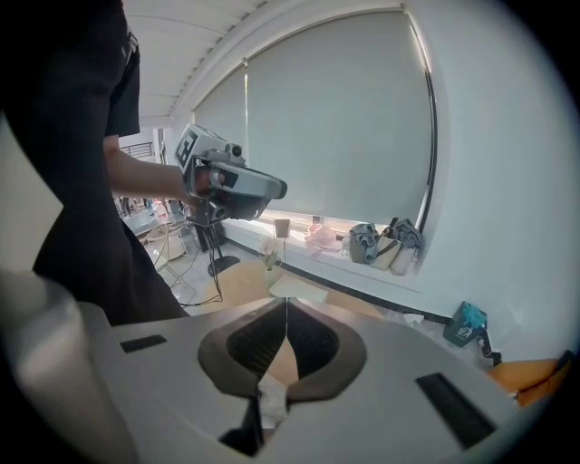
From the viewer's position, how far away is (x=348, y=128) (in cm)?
83.3

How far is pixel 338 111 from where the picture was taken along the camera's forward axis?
80.8cm

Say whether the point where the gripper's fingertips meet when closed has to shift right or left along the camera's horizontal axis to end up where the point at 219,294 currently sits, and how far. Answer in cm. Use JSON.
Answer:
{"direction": "left", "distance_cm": 37.1}

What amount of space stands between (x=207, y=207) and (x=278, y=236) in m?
1.207

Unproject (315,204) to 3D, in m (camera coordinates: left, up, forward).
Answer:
(-0.235, 0.249, 1.234)

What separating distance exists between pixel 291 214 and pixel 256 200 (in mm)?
1350

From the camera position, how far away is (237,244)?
1.939m

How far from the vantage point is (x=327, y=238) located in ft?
4.005

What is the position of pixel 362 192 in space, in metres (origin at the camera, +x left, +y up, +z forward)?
(-0.568, 0.304, 0.975)

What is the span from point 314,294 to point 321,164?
0.988 meters

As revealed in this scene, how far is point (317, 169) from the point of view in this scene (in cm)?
109.8

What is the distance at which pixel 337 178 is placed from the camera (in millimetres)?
1039

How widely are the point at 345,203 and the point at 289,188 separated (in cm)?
55.9

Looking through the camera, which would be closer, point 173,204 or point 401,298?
point 401,298

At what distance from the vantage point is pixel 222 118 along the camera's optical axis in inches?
56.03

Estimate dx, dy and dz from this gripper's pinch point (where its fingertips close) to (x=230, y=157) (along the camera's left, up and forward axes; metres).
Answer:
(0.090, 0.174, 0.089)

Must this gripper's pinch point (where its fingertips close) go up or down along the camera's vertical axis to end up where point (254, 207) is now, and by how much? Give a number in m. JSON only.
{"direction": "up", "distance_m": 0.092}

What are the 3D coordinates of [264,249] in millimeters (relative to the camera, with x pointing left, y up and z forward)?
(119, -83, 610)

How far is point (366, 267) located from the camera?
93.0cm

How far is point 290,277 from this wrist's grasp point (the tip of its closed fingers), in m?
0.604

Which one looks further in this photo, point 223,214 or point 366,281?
point 366,281

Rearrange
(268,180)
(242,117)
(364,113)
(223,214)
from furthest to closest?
1. (242,117)
2. (364,113)
3. (223,214)
4. (268,180)

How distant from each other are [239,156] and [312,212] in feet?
3.656

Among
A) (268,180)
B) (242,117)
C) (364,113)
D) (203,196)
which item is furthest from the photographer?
(242,117)

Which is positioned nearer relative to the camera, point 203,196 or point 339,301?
point 203,196

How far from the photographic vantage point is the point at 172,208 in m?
2.069

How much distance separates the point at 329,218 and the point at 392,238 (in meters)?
0.631
